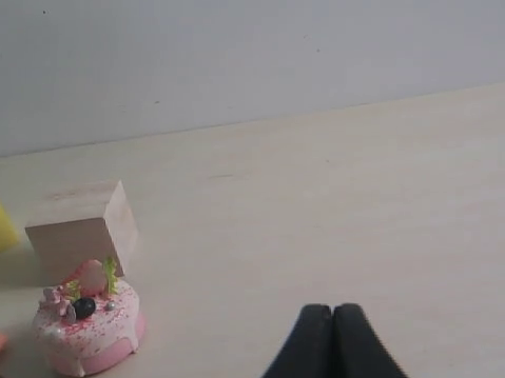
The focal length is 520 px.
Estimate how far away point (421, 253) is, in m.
0.42
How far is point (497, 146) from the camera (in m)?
0.55
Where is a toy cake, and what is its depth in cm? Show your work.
Pixel: (89, 321)
Opposite edges: (63, 281), (114, 363)
Apparent span = √((114 − 63)² + (363 − 281)²) = 97 px
Real span ≈ 6.4 cm
Distance = focal length × real span ÷ apparent span = 520 × 6.4 ÷ 97 = 34.3 cm
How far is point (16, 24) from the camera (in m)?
0.59
